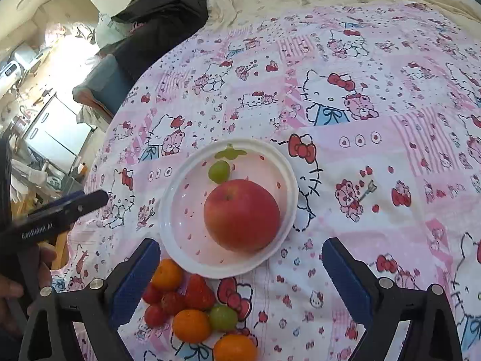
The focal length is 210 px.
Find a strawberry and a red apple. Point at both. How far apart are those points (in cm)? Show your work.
Strawberry: at (199, 295), depth ~ 20.7 cm
Red apple: at (242, 216), depth ~ 19.8 cm
Gap in the image plane ~ 10.6 cm
Depth gap = 20.7 - 19.8 = 0.9 cm
Distance = sqrt(gap in the image plane**2 + depth gap**2) = sqrt(10.6**2 + 0.9**2) = 10.6 cm
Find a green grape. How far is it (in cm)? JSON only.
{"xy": [219, 171], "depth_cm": 29.5}
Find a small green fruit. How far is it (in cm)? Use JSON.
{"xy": [223, 318], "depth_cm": 18.3}
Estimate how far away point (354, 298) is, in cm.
6.8
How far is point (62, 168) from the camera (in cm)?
177.8
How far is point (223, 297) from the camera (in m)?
0.219
